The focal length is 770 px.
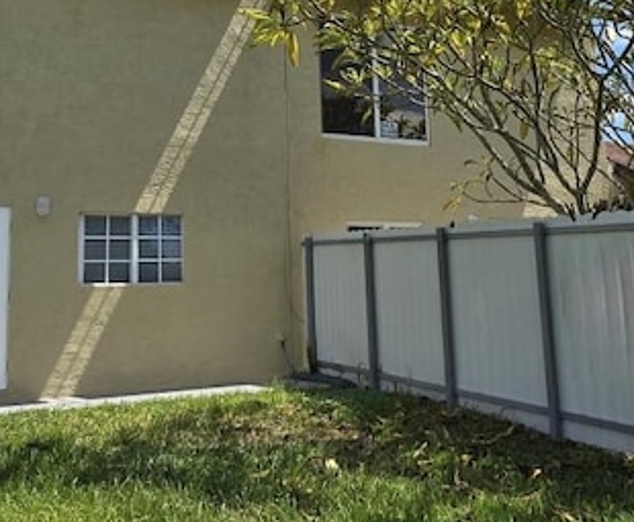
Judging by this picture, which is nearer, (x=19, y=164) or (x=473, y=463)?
(x=473, y=463)

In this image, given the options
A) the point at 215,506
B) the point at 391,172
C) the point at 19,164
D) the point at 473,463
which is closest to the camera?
the point at 215,506

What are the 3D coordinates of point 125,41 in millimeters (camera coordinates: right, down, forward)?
(-2770, -3180, 10960)

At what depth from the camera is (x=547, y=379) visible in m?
7.26

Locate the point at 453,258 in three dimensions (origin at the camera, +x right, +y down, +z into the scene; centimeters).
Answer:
(153, -4, 863)

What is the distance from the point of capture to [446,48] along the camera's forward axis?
8.60 metres

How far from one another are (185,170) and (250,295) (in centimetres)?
210

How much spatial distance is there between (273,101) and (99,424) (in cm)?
592

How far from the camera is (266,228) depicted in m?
11.9

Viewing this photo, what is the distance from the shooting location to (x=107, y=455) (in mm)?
6859

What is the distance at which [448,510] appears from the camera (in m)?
5.31

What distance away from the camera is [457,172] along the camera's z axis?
13.7 metres

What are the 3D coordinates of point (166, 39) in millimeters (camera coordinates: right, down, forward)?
(-2240, -3301, 11259)

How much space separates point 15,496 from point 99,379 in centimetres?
494

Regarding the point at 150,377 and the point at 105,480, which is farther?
the point at 150,377

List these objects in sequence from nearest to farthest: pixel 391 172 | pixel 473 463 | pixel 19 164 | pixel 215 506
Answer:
pixel 215 506 < pixel 473 463 < pixel 19 164 < pixel 391 172

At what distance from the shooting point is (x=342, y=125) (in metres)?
12.8

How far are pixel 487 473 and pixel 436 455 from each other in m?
0.63

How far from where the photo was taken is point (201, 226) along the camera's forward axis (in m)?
11.3

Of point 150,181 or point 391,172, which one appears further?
point 391,172

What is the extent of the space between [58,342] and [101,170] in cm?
238

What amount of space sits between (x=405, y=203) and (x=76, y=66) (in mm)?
5751

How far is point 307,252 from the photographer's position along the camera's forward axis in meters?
11.8
